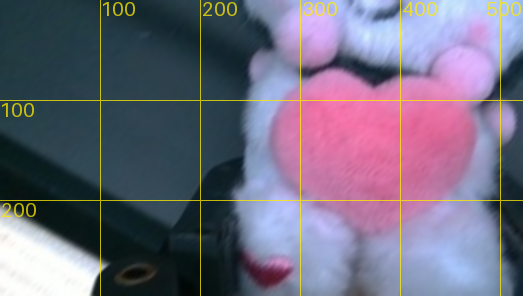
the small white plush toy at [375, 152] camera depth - 5.5 cm
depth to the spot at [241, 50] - 14.9 cm
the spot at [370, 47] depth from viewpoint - 6.1 cm
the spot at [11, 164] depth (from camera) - 15.0 cm
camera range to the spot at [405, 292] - 5.9 cm
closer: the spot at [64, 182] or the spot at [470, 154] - The spot at [470, 154]
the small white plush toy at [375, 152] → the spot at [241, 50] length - 10.1 cm
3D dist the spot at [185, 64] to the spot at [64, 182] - 5.2 cm
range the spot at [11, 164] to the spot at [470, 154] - 13.8 cm
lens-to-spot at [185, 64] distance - 15.1 cm
